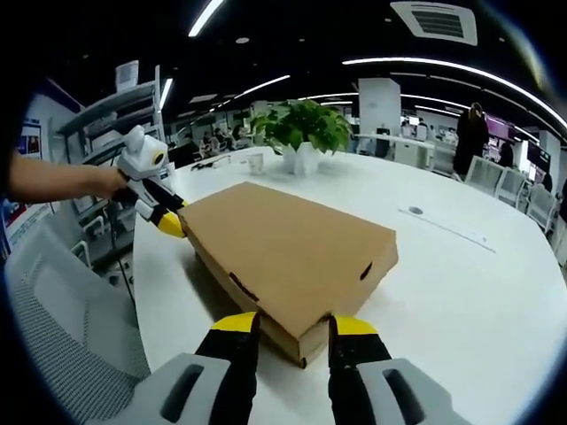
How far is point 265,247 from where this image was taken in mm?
164

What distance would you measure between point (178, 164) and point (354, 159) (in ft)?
8.042

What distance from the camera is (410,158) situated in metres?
2.387

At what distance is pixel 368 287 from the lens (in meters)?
0.143

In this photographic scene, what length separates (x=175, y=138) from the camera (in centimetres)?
486.7

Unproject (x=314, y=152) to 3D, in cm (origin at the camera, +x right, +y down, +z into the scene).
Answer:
(8.7, -28.6, 67.4)

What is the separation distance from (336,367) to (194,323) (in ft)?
0.671

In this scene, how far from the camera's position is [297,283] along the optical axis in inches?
4.97

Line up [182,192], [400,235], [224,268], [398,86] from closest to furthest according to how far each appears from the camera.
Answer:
[224,268]
[400,235]
[182,192]
[398,86]

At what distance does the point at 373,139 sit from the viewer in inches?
159.45

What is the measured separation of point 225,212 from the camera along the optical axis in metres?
0.237

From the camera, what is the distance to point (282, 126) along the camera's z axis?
1.893 ft

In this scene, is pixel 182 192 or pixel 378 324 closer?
pixel 378 324

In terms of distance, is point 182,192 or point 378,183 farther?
point 182,192

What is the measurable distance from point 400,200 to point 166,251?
1.950ft

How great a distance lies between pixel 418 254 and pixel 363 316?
0.550 feet

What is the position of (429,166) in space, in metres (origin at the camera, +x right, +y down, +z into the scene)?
(2.181, -0.981, 2.285)

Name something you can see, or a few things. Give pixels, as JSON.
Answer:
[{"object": "white round table", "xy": [461, 283]}]
